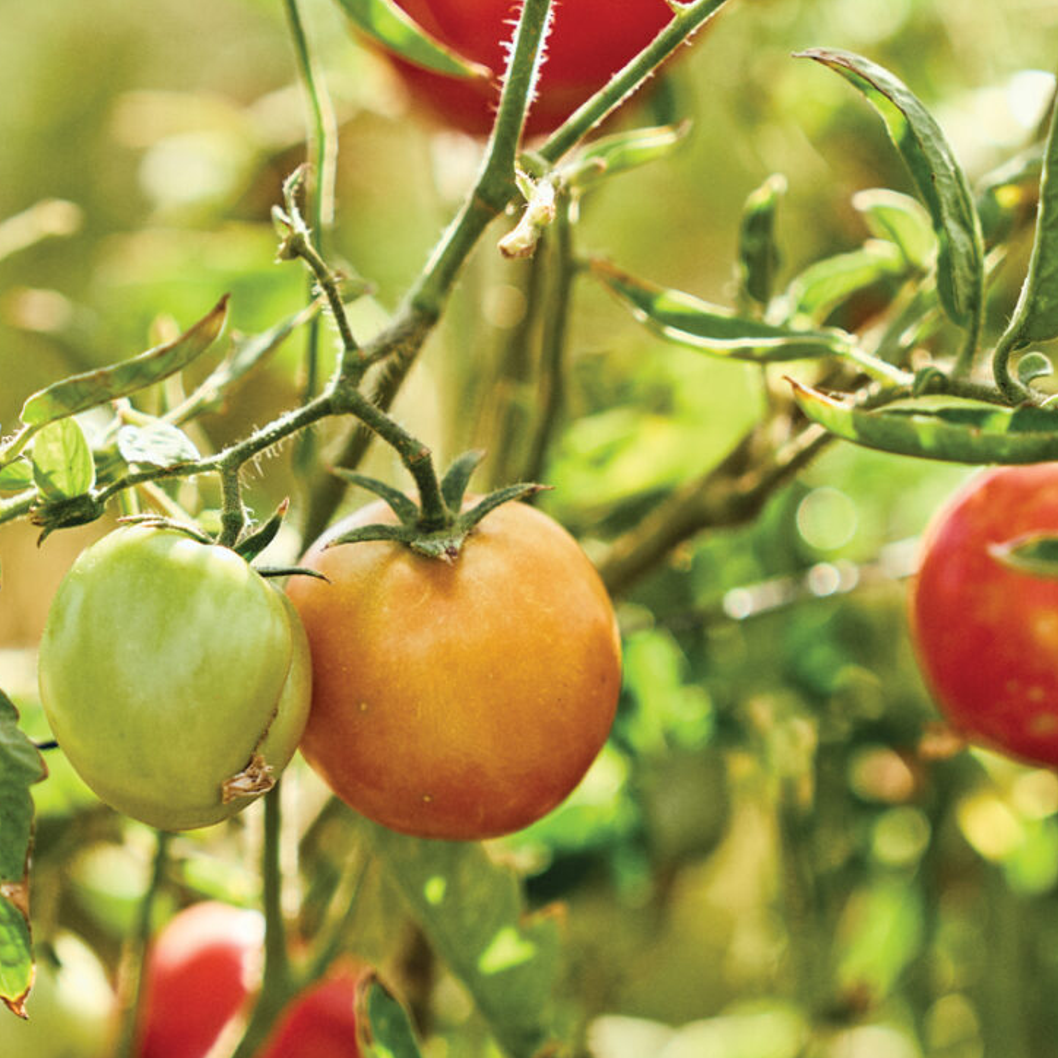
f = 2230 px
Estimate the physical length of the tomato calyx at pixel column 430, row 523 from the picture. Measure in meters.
Best guess, 0.048 m.
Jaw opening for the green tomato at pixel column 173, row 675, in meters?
I'd say 0.052 m.
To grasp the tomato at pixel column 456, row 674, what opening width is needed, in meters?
Around 0.064 m across.
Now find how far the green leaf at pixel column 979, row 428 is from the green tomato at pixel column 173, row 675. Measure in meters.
I'd say 0.146 m.
